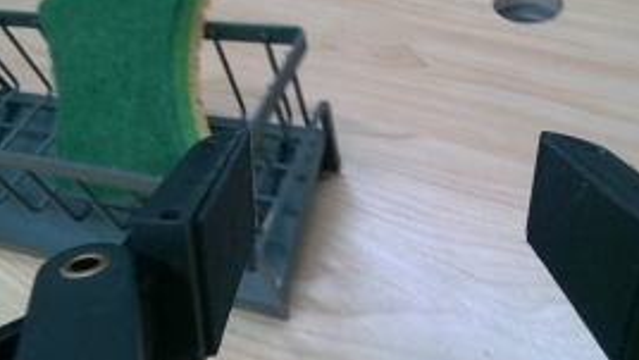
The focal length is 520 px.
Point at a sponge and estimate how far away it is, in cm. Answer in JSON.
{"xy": [120, 17], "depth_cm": 22.2}
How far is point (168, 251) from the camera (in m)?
0.068
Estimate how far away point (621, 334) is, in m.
0.073
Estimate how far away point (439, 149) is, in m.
0.304
